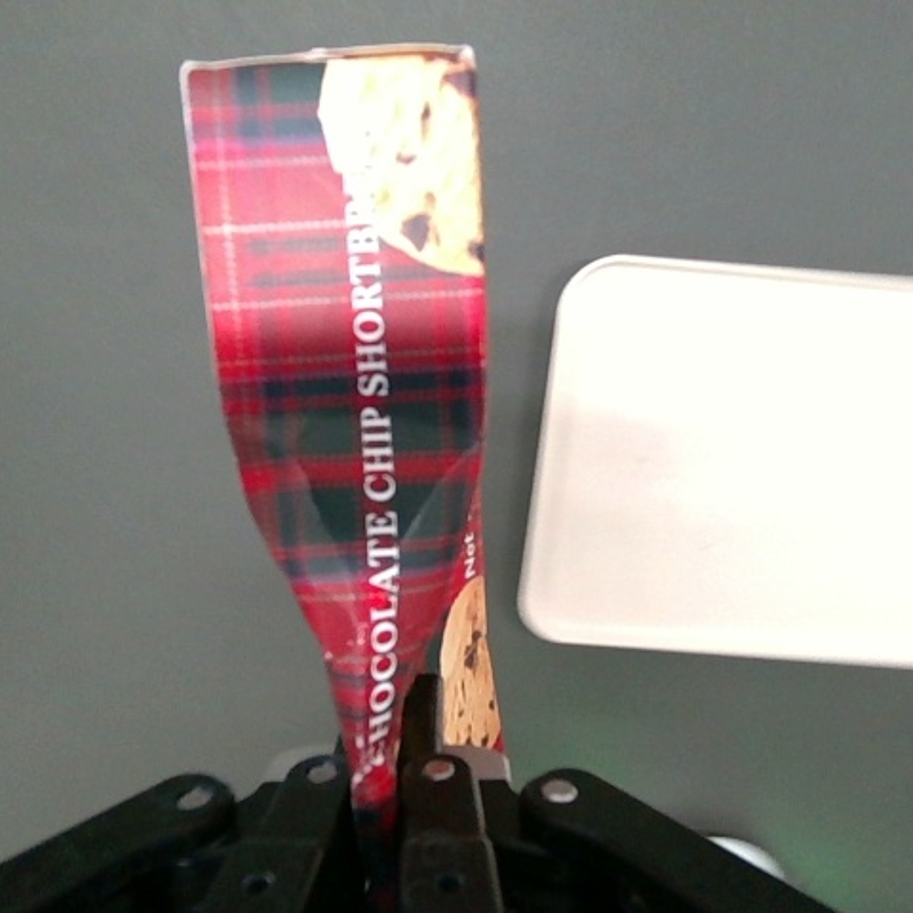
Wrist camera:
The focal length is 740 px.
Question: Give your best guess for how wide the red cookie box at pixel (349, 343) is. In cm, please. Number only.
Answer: 3

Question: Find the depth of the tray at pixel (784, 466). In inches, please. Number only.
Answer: 19

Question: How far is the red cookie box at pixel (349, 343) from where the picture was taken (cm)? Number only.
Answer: 10

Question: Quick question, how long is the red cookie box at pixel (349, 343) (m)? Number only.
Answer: 0.11

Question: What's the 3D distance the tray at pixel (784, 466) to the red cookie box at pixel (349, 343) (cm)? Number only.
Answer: 46

